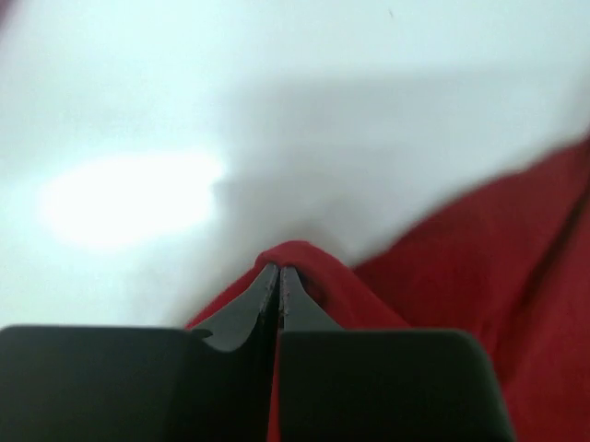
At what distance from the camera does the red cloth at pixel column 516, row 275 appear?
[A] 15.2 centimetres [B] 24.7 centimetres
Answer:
B
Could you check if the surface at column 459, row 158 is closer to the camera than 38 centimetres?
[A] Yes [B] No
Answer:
A
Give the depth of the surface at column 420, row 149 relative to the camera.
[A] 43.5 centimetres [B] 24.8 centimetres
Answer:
B
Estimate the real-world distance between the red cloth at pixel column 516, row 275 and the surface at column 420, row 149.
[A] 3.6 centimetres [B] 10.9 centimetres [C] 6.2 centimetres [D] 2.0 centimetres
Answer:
B
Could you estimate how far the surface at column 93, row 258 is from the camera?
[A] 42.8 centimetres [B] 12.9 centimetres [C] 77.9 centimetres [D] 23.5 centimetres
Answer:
D
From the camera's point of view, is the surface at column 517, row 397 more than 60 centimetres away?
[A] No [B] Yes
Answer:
A
